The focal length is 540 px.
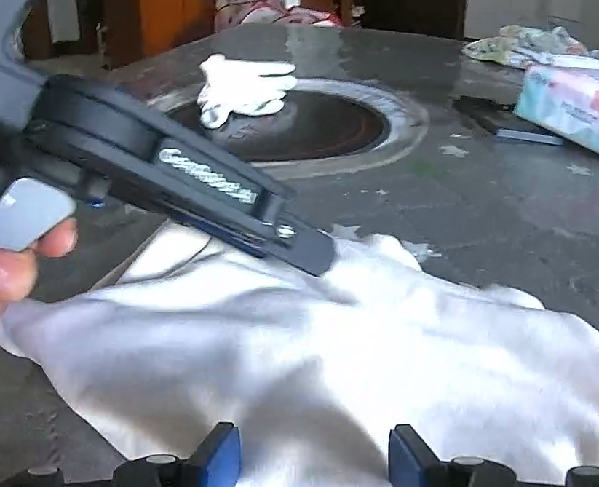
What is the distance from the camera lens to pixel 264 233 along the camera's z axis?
0.570ft

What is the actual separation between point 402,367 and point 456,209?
18.6cm

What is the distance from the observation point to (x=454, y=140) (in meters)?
0.469

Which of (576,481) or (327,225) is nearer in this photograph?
(576,481)

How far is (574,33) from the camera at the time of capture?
3.551 meters

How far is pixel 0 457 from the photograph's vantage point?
181 millimetres

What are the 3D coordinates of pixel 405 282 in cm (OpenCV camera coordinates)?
(4.8, 1.7, 24.3)

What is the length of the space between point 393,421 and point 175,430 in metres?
0.074

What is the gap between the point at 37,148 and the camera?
0.145 m

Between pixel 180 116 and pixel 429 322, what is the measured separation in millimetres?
399

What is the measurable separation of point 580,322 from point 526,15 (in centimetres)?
431.6

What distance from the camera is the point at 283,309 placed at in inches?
8.78

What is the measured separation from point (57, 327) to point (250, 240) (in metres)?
0.093

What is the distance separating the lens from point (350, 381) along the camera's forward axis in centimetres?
18.8

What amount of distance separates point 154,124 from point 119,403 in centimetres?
10.0

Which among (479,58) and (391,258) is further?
(479,58)

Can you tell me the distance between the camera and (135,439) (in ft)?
0.560

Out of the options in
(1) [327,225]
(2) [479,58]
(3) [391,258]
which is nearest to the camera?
(3) [391,258]

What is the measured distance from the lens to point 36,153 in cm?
14.9

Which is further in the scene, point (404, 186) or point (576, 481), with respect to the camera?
point (404, 186)

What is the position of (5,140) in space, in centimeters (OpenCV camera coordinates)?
(-8.5, -3.2, 13.9)

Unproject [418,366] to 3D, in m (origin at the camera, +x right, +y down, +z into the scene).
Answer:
(0.046, 0.047, 0.199)

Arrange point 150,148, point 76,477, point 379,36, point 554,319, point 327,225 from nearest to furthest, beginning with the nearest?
point 150,148 → point 76,477 → point 554,319 → point 327,225 → point 379,36
